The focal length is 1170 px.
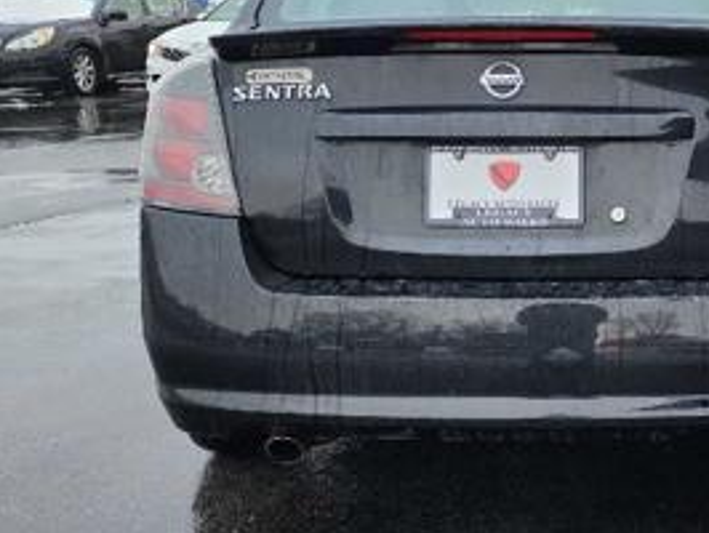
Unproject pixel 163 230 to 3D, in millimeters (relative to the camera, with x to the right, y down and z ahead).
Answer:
(-429, -82, 2816)

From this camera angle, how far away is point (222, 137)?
276 cm

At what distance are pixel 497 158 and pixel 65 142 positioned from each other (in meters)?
10.8

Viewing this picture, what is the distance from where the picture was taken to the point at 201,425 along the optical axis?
112 inches

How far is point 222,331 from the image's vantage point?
2714 millimetres

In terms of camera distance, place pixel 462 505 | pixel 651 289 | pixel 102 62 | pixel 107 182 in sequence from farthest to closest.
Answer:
pixel 102 62
pixel 107 182
pixel 462 505
pixel 651 289

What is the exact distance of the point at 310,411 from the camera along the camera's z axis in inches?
105

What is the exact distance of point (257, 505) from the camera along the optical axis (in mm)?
3398

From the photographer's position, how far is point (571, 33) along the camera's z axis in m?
2.53

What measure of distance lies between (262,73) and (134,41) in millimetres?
16584

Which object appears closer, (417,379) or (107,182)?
(417,379)

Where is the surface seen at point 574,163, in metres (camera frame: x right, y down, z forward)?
(0.48, -0.22, 2.53)

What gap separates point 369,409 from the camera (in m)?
2.61

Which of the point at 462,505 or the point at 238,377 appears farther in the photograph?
the point at 462,505

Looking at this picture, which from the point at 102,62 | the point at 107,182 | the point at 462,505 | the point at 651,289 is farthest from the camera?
the point at 102,62

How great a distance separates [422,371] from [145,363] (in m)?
2.42

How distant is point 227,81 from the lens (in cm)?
278

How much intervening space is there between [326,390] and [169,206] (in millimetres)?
578

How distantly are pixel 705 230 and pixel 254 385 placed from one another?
1.06 meters

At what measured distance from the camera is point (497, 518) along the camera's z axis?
3.18 meters

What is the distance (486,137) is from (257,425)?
84 centimetres

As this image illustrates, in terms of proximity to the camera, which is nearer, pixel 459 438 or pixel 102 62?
pixel 459 438

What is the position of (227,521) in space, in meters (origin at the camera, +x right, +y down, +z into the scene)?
(-0.34, 0.70, 3.30)
